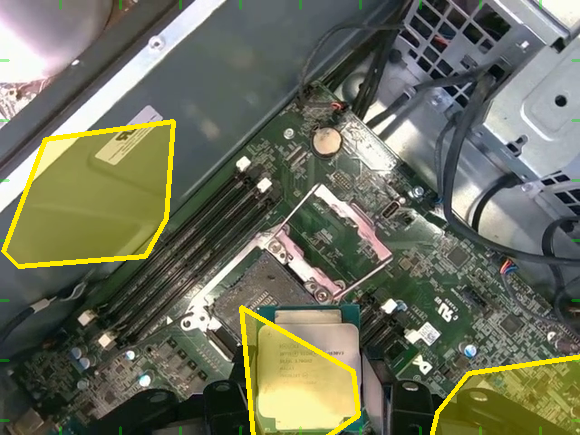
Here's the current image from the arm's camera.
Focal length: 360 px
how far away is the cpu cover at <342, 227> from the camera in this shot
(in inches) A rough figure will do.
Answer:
About 10 inches from the camera.
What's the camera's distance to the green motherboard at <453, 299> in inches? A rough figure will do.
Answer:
The depth is 10 inches.
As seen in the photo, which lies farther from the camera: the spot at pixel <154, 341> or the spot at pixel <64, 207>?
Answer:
The spot at pixel <154, 341> lies farther out.
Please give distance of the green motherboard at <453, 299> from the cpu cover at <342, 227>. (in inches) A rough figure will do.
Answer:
Straight line: 4 inches.
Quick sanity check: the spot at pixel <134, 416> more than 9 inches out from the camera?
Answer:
no
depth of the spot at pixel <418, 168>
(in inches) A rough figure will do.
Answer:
11 inches.
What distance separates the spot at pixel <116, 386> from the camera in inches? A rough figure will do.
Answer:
Close to 10 inches.
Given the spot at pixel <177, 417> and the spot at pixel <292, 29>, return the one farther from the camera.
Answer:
I think the spot at pixel <292, 29>.
